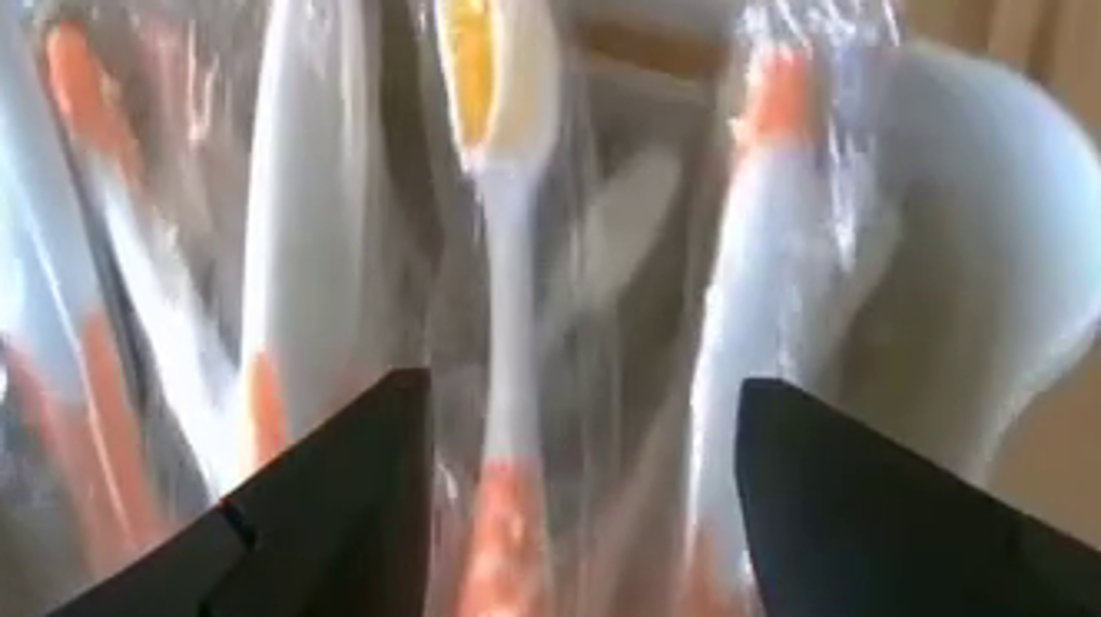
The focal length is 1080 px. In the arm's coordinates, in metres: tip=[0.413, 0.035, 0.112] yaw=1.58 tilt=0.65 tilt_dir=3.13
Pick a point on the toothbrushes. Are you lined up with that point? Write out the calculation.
Toothbrushes: pixel (512, 320)
Going straight down, the gripper lands at: (572, 463)
Error right in the image ≈ -0.008 m
Error up in the image ≈ 0.015 m
Image right, in the arm's axes = (cos(yaw), sin(yaw)) = (cos(1.58), sin(1.58)) = (-0.009, 1.000)
Image up, in the arm's axes = (-sin(yaw), cos(yaw)) = (-1.000, -0.009)
Move = error right × image right + error up × image up = -0.008 × (-0.009, 1.000) + 0.015 × (-1.000, -0.009) = (-0.015, -0.008) m
Target = tip + move = (0.413, 0.035) + (-0.015, -0.008) = (0.398, 0.027) m
Length of the move = √((-0.015)² + (-0.008)²) = 0.017 m
Lined up (within 0.02 m)? 0.017 < 0.02, so yes
